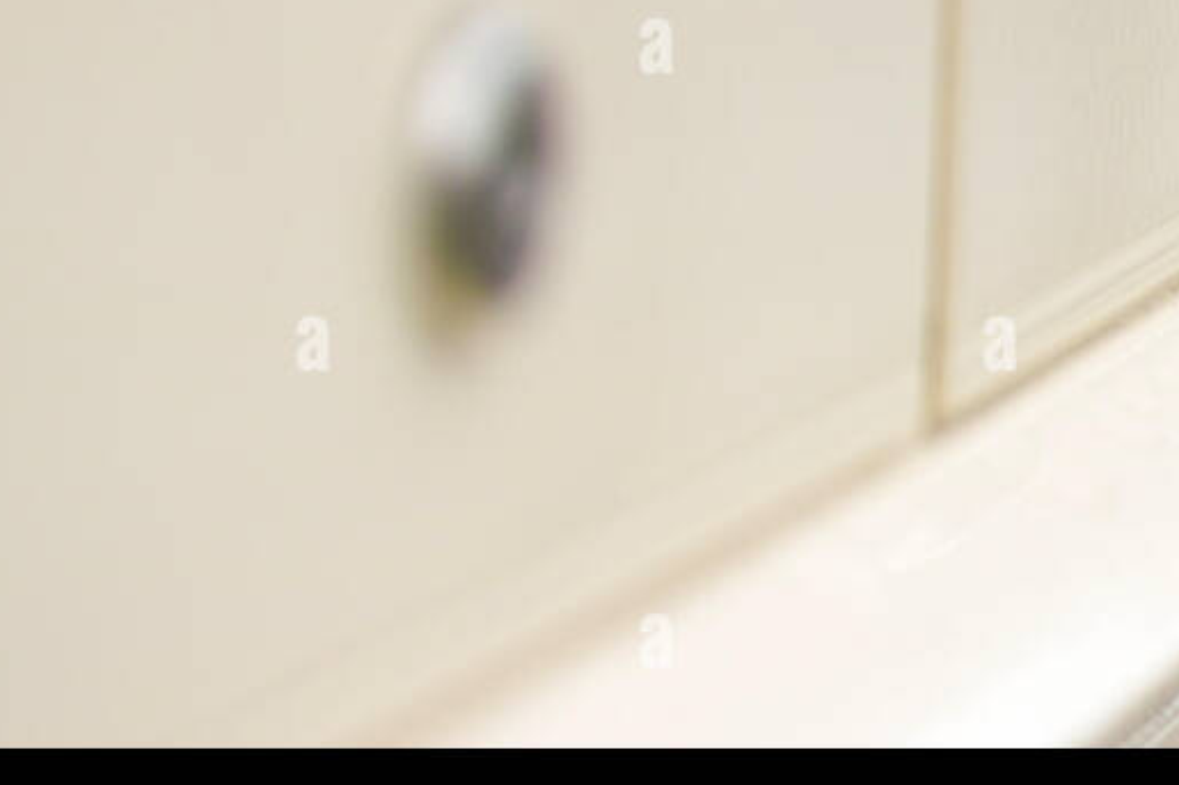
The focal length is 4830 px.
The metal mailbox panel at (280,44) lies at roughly 0.37 metres from the camera.
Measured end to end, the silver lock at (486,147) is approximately 0.02 metres.
